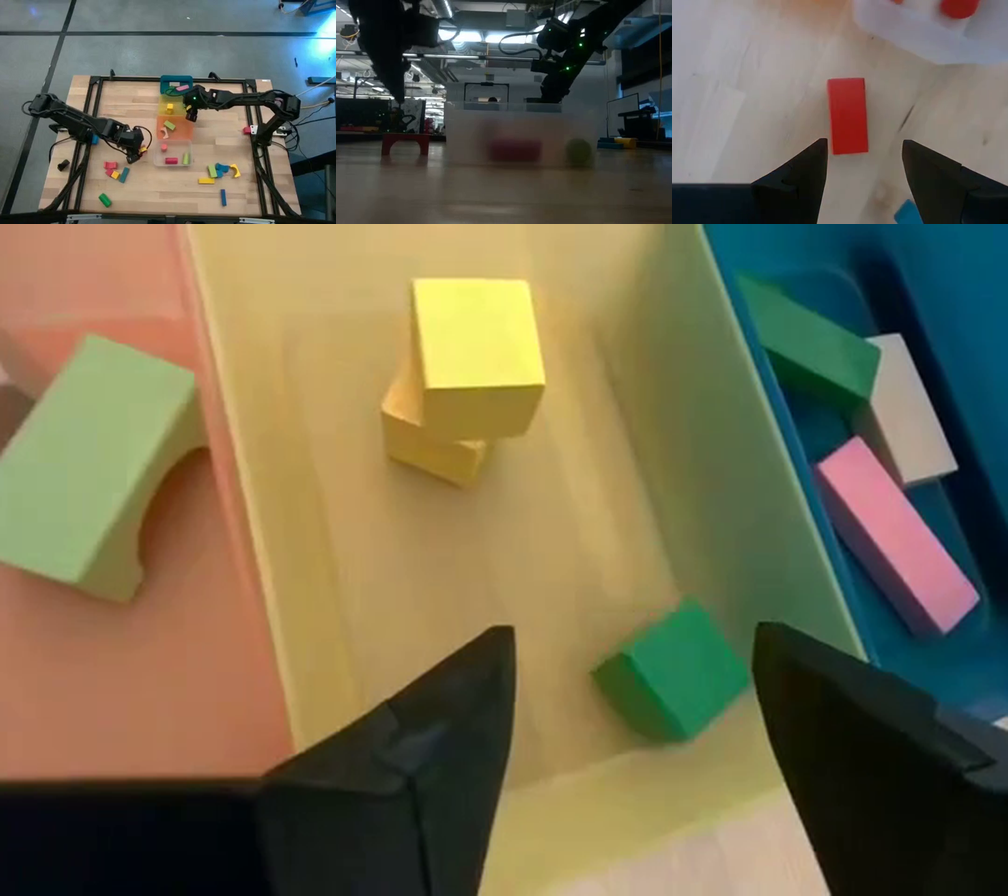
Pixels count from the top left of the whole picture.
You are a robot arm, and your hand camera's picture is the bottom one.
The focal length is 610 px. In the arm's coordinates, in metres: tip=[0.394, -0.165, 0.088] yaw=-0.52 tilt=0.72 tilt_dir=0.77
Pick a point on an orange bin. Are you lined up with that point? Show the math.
Orange bin: at (89, 691)
Going straight down, the gripper lands at: (540, 706)
Error right in the picture: about -0.123 m
Error up in the picture: about 0.000 m
Picture right, in the arm's axes = (cos(yaw), sin(yaw)) = (cos(-0.52), sin(-0.52)) = (0.868, -0.497)
Picture up, in the arm's axes = (-sin(yaw), cos(yaw)) = (0.497, 0.868)
Move = error right * picture right + error up * picture up = -0.123 * (0.868, -0.497) + 0.000 * (0.497, 0.868) = (-0.107, 0.061) m
New position = tip + move = (0.394, -0.165) + (-0.107, 0.061) = (0.287, -0.104) m
Distance to move = sqrt((-0.107)^2 + 0.061^2) = 0.123 m
Lined up (within 0.02 m)? 0.123 >= 0.02, so no
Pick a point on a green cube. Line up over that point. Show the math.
Green cube: at (672, 667)
Going straight down, the gripper lands at: (540, 706)
Error right in the picture: about 0.032 m
Error up in the picture: about 0.009 m
Picture right, in the arm's axes = (cos(yaw), sin(yaw)) = (cos(-0.52), sin(-0.52)) = (0.868, -0.497)
Picture up, in the arm's axes = (-sin(yaw), cos(yaw)) = (0.497, 0.868)
Move = error right * picture right + error up * picture up = 0.032 * (0.868, -0.497) + 0.009 * (0.497, 0.868) = (0.032, -0.008) m
New position = tip + move = (0.394, -0.165) + (0.032, -0.008) = (0.426, -0.173) m
Distance to move = sqrt(0.032^2 + (-0.008)^2) = 0.033 m
Already lined up (within 0.02 m)? 0.033 >= 0.02, so no
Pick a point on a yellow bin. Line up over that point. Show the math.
Yellow bin: at (333, 635)
Going straight down, the gripper lands at: (540, 706)
Error right in the picture: about -0.063 m
Error up in the picture: about 0.018 m
Picture right, in the arm's axes = (cos(yaw), sin(yaw)) = (cos(-0.52), sin(-0.52)) = (0.868, -0.497)
Picture up, in the arm's axes = (-sin(yaw), cos(yaw)) = (0.497, 0.868)
Move = error right * picture right + error up * picture up = -0.063 * (0.868, -0.497) + 0.018 * (0.497, 0.868) = (-0.046, 0.047) m
New position = tip + move = (0.394, -0.165) + (-0.046, 0.047) = (0.348, -0.118) m
Distance to move = sqrt((-0.046)^2 + 0.047^2) = 0.066 m
Already lined up (within 0.02 m)? 0.066 >= 0.02, so no
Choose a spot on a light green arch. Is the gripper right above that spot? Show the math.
Light green arch: at (89, 456)
Going straight down, the gripper lands at: (540, 706)
Error right in the picture: about -0.120 m
Error up in the picture: about 0.052 m
Picture right, in the arm's axes = (cos(yaw), sin(yaw)) = (cos(-0.52), sin(-0.52)) = (0.868, -0.497)
Picture up, in the arm's axes = (-sin(yaw), cos(yaw)) = (0.497, 0.868)
Move = error right * picture right + error up * picture up = -0.120 * (0.868, -0.497) + 0.052 * (0.497, 0.868) = (-0.078, 0.105) m
New position = tip + move = (0.394, -0.165) + (-0.078, 0.105) = (0.316, -0.060) m
Distance to move = sqrt((-0.078)^2 + 0.105^2) = 0.131 m
Lined up (within 0.02 m)? 0.131 >= 0.02, so no
